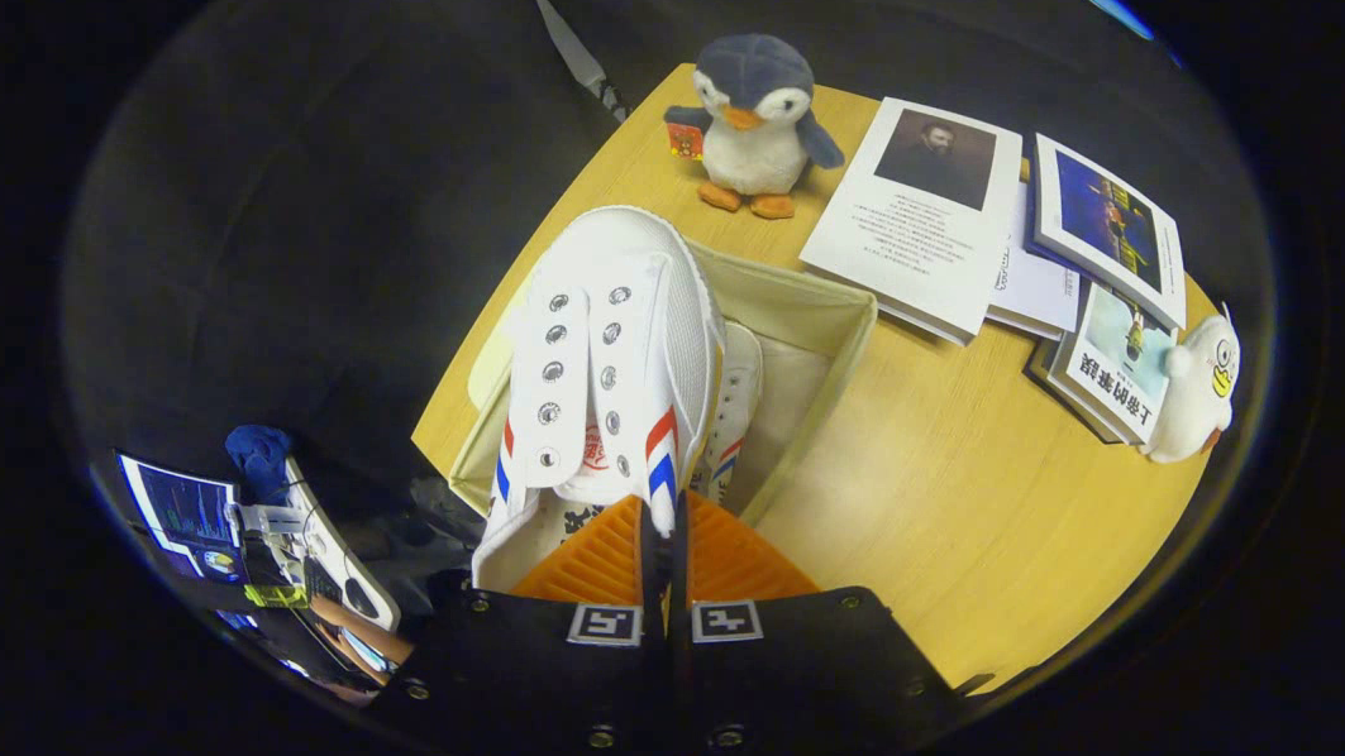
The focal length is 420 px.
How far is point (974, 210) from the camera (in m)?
0.290
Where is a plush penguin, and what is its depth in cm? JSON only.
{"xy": [768, 137], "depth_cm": 33.4}
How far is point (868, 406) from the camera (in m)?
0.356
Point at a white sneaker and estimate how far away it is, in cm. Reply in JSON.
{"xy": [621, 343], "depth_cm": 13.6}
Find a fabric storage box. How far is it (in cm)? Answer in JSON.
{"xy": [807, 314], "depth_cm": 28.1}
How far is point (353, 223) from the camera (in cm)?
60.6
